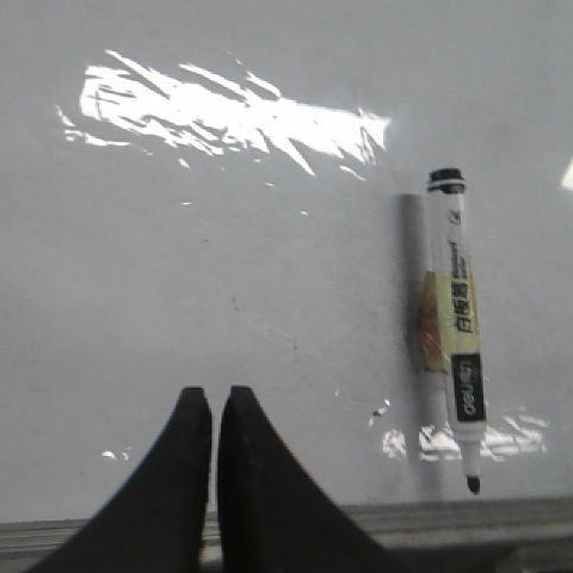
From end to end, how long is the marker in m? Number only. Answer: 0.137
